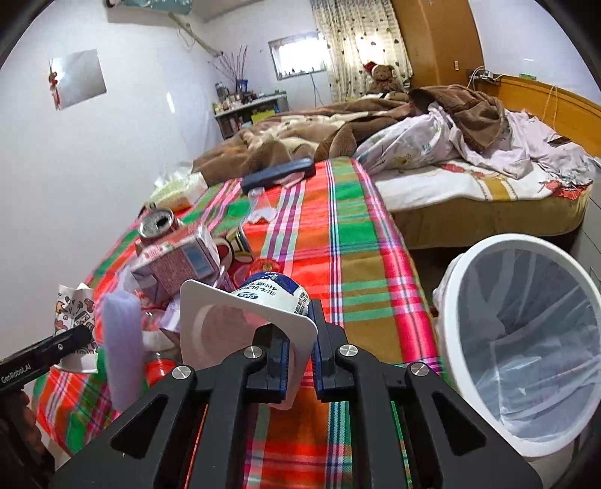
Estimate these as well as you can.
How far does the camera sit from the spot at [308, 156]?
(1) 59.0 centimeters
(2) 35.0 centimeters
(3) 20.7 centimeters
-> (1) 59.0 centimeters
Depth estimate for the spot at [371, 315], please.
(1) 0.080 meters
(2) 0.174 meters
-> (2) 0.174 meters
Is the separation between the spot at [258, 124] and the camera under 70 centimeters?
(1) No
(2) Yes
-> (1) No
